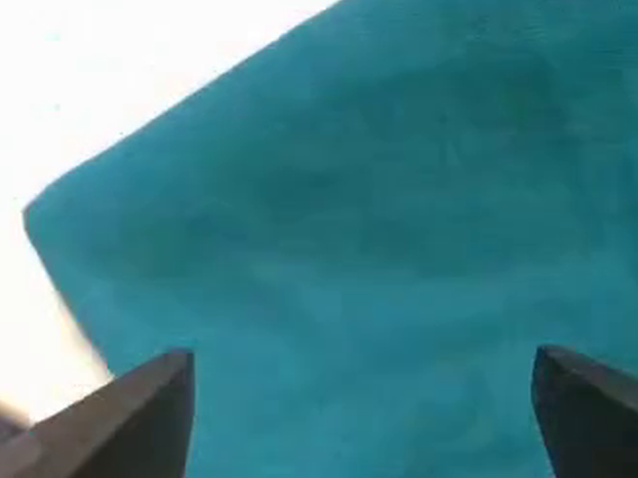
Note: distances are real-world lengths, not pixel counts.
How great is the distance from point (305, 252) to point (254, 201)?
0.018 metres

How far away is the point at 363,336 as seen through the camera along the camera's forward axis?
0.159 m

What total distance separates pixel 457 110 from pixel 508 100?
11 mm

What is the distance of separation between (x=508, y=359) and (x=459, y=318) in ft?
0.051

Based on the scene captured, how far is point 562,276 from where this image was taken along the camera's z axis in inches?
5.70

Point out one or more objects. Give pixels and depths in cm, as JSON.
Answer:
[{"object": "teal towel", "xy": [506, 170], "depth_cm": 14.1}]

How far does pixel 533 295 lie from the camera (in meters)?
0.147

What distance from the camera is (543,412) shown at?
101 millimetres

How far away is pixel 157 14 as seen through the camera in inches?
5.88

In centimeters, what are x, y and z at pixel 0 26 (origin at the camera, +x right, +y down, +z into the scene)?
(-8.0, -5.4, 16.0)

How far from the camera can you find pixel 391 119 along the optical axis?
0.470 feet

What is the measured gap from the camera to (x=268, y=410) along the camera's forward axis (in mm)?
172

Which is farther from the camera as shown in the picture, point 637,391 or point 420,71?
point 420,71

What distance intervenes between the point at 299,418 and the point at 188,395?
0.250ft

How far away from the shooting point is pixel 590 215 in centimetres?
13.9

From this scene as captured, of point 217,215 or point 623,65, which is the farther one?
point 217,215

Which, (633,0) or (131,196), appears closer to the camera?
(633,0)

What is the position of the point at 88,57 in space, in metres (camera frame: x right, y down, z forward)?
(-0.057, -0.045, 0.156)
